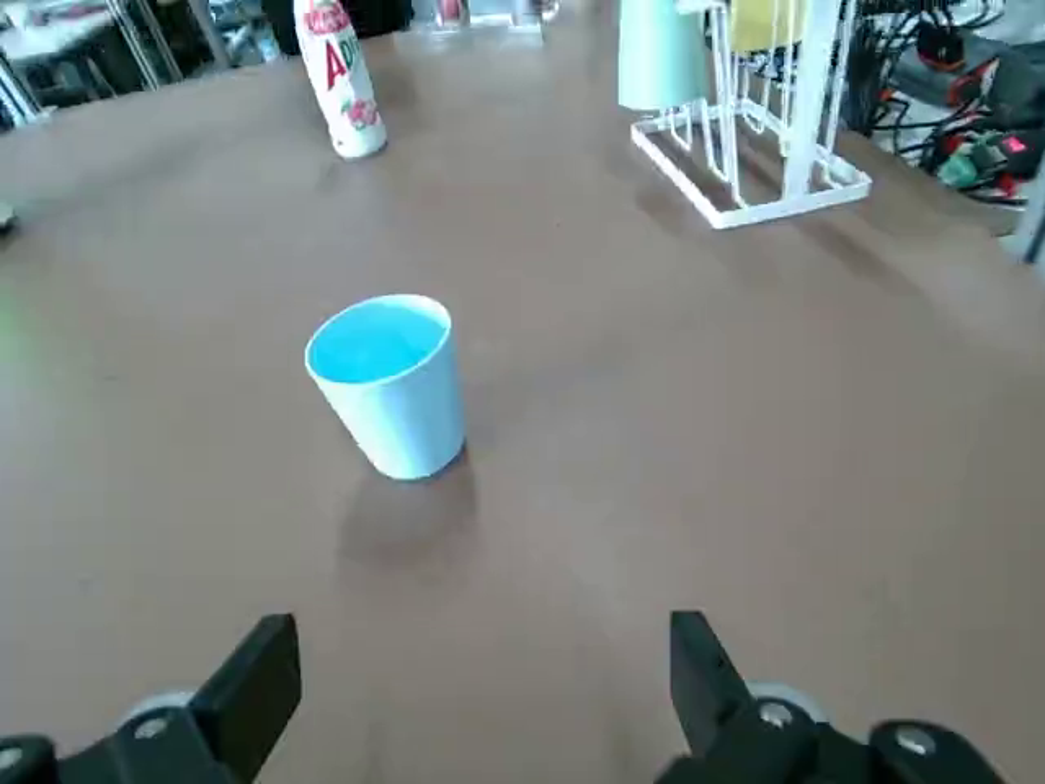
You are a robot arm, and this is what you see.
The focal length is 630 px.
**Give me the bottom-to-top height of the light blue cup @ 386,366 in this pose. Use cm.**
~8.3 cm

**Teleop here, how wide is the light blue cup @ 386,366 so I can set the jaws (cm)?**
~6.7 cm

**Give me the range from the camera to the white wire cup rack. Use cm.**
~45.7 cm

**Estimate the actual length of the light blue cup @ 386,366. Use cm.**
~10.1 cm

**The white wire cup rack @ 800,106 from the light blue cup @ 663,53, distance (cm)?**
~11.9 cm

